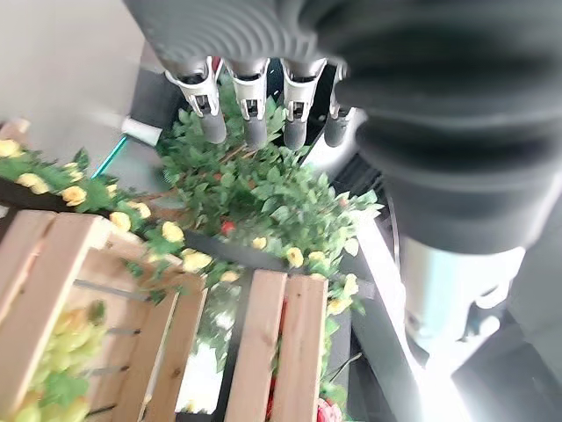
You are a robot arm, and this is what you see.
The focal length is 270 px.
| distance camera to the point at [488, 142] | 6.3cm |
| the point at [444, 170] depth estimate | 7.0cm |
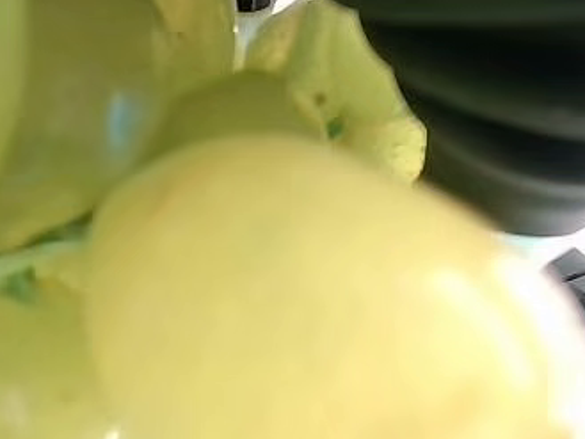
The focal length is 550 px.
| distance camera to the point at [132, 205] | 8.2cm |
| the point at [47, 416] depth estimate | 7.3cm |
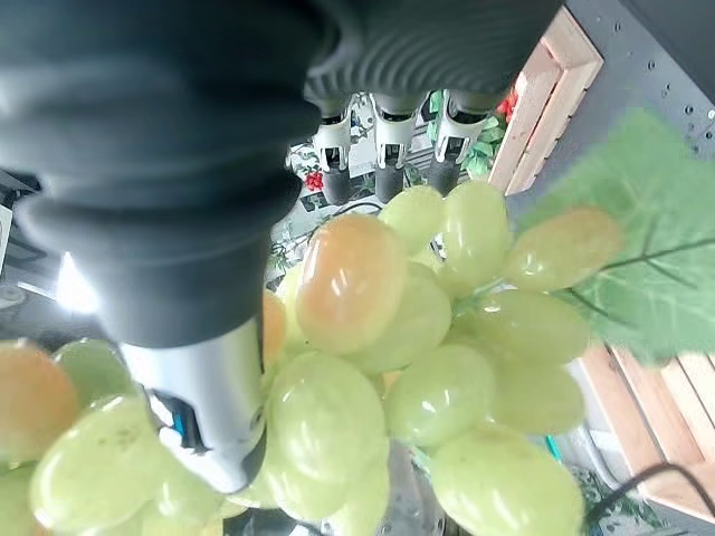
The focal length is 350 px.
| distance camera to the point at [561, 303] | 12.2cm |
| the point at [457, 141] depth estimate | 15.2cm |
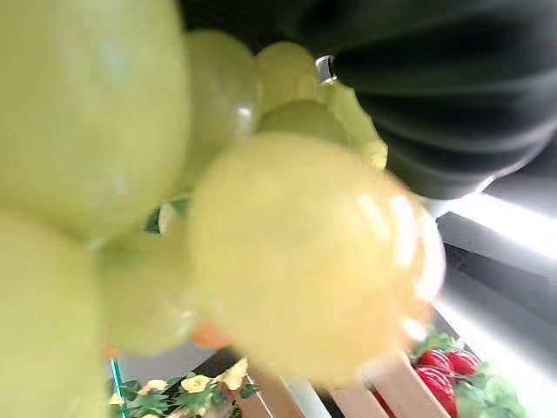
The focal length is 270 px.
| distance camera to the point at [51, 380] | 3.0cm |
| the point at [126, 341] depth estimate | 6.2cm |
